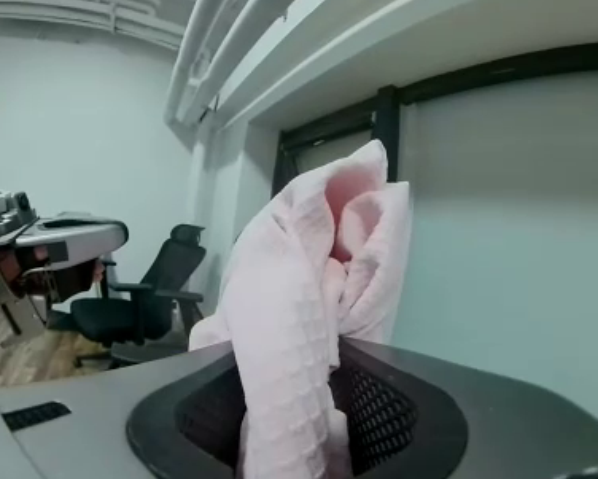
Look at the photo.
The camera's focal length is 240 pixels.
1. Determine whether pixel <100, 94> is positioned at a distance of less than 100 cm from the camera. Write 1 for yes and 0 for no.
0
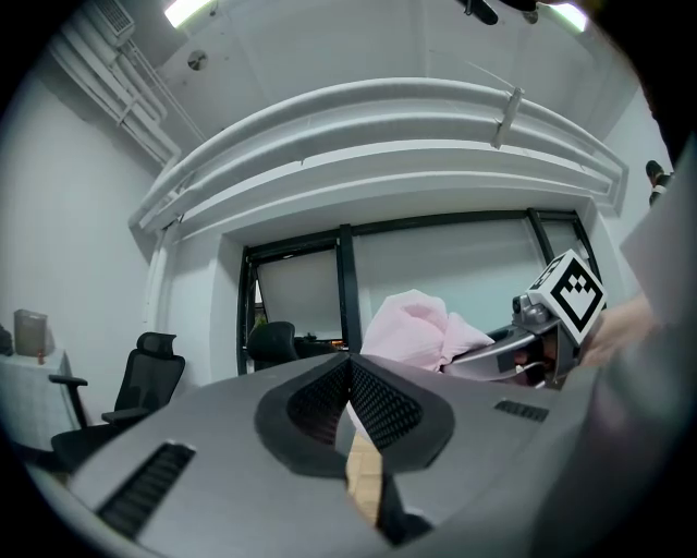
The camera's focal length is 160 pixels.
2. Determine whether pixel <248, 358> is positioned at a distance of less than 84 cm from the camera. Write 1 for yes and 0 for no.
0
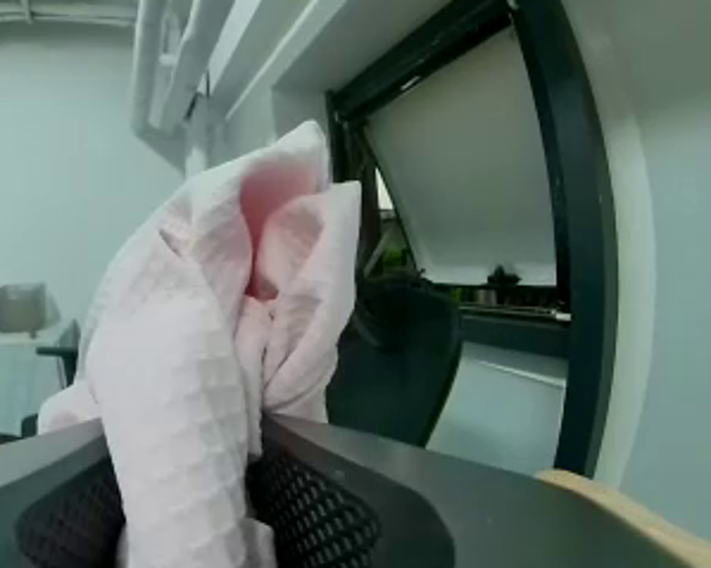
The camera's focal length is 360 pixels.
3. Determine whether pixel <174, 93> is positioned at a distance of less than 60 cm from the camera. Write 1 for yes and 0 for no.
0
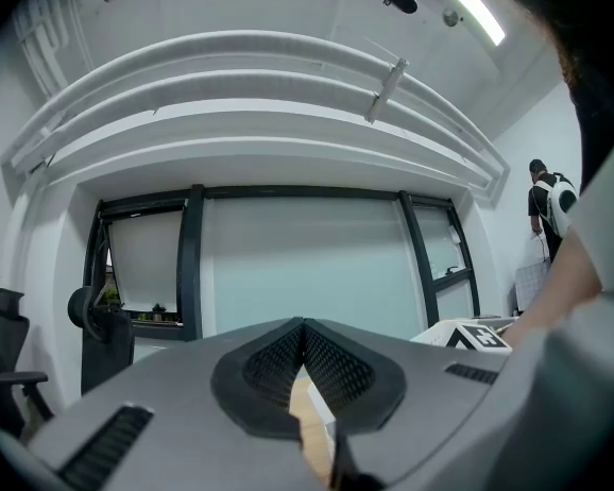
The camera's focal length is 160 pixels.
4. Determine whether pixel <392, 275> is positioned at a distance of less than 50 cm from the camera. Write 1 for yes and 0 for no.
0
